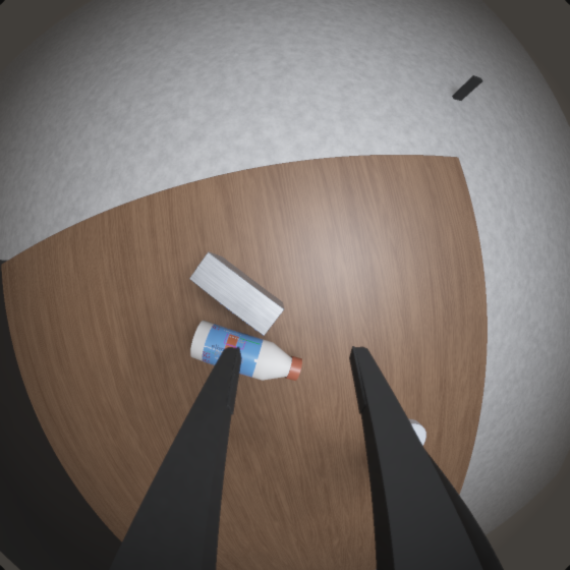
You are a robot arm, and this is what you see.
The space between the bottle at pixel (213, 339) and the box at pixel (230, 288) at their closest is 16 mm.
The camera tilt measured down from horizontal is 87 deg.
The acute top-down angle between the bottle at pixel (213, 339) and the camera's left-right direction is 17 deg.
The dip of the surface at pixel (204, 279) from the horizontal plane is 0 deg.
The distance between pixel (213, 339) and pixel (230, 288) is 70 mm.
